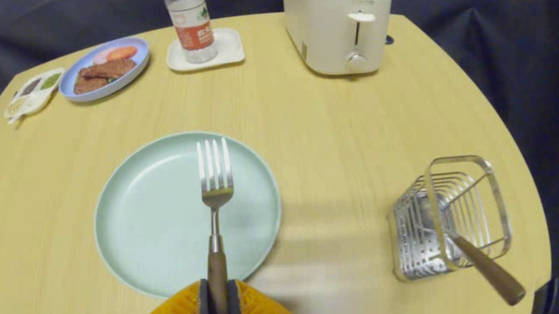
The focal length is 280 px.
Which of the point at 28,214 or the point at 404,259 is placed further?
the point at 28,214

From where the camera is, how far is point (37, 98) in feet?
1.335

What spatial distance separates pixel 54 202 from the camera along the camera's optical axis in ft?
0.900

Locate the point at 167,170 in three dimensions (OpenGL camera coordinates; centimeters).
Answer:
(-13.1, -1.8, -30.3)

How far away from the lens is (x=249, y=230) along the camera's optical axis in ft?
0.850

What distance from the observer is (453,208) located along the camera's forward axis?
0.881 feet

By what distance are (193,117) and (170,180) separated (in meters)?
0.123

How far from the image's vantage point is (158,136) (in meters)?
0.348

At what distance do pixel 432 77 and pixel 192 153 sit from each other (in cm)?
43.8

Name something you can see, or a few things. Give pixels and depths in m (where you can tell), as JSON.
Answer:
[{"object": "fork", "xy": [216, 193]}, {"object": "plate", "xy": [147, 219], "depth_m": 0.265}]

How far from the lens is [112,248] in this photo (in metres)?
0.233

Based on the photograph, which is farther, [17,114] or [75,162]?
[17,114]

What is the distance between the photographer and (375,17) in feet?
1.005

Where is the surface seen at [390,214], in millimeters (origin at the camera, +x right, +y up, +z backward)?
(120, -67, -267)

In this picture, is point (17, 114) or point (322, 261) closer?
point (322, 261)

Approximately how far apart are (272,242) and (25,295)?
0.328 m

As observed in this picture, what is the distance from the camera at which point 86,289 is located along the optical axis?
0.208m

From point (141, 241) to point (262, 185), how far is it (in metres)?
0.146
